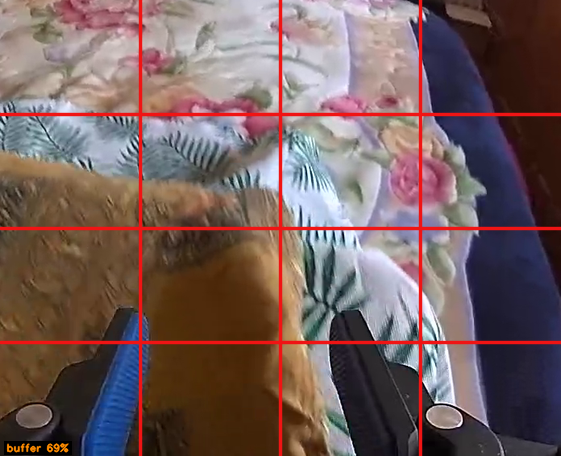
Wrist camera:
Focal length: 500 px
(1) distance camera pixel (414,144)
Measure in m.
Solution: Around 0.809 m.
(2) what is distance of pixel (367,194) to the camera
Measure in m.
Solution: Around 0.716 m.
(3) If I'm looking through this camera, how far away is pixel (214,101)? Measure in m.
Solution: Around 0.807 m.
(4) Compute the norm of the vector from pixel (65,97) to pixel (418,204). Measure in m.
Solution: Around 0.596 m.
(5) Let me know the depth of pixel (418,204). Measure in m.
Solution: Around 0.722 m.
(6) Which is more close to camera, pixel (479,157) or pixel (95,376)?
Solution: Pixel (95,376).
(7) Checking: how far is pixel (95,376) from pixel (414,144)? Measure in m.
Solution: Around 0.784 m.
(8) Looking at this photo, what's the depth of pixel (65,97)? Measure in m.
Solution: Around 0.762 m.
